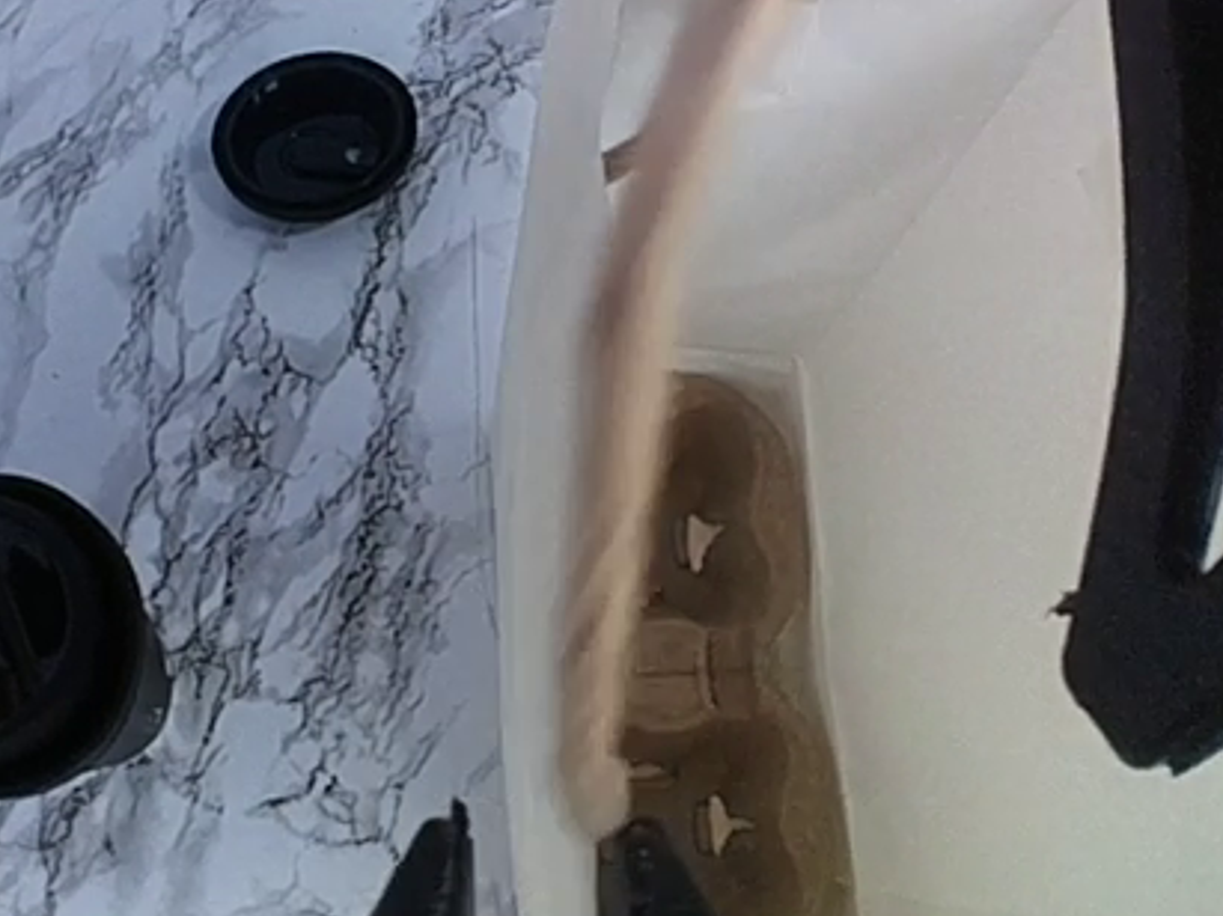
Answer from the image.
(1) What's the minimum gripper opening that fits around the black lid at 316,138?
Solution: roughly 89 mm
(2) I'd like the distance from the camera to the cream paper bag.
Solution: roughly 296 mm
